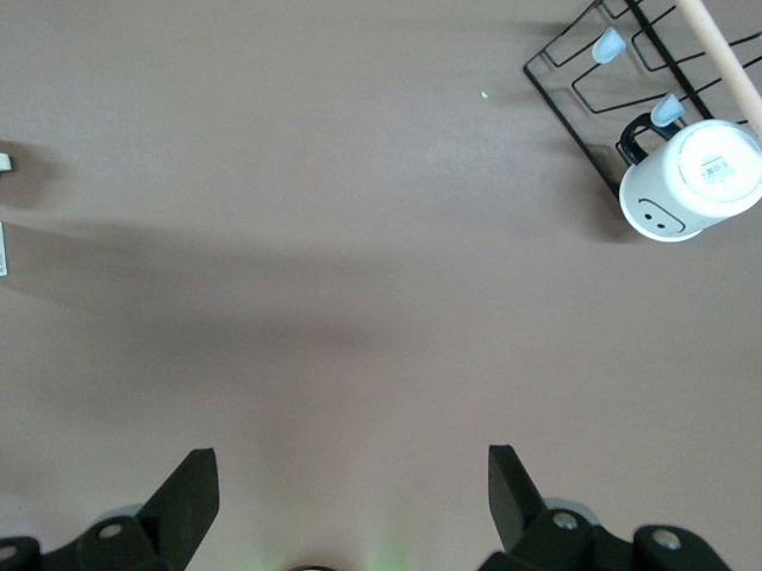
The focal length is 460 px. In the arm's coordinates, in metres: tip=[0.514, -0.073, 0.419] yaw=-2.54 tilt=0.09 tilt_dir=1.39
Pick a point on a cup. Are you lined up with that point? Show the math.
Cup: at (703, 179)
Going straight down, the gripper lands at: (393, 274)
Offset right in the image ≈ 0.266 m
Offset up in the image ≈ 0.107 m
Image right, in the arm's axes = (cos(yaw), sin(yaw)) = (cos(-2.54), sin(-2.54)) = (-0.824, -0.566)
Image up, in the arm's axes = (-sin(yaw), cos(yaw)) = (0.566, -0.824)
Move = offset right · image right + offset up · image up = 0.266 · (-0.824, -0.566) + 0.107 · (0.566, -0.824) = (-0.159, -0.239) m
New position = tip + move = (0.514, -0.073) + (-0.159, -0.239) = (0.355, -0.312) m
Length of the move = √((-0.159)² + (-0.239)²) = 0.287 m
Lined up (within 0.02 m)? 0.287 ≥ 0.02, so no
